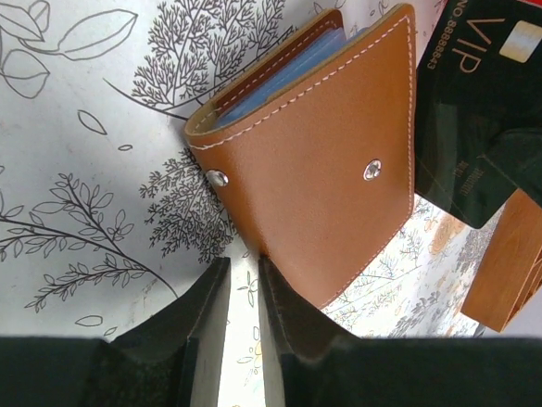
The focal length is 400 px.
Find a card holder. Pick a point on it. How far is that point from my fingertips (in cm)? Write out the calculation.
Where the fingertips would meet: pixel (242, 262), depth ≈ 14.9 cm
Card holder: pixel (308, 163), depth ≈ 12.7 cm
Forward = object depth - fingertip depth = 12.7 - 14.9 = -2.2 cm
Right of the fingertips ≈ 2.1 cm
Down from the fingertips ≈ -3.4 cm
Total distance = sqrt(forward^2 + right^2 + down^2) = sqrt((-2.2)^2 + 2.1^2 + (-3.4)^2) = 4.6 cm
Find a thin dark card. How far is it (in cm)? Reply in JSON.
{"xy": [520, 64], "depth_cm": 12.7}
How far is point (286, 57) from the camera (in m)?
0.125
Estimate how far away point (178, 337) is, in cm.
7.4
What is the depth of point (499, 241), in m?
0.467
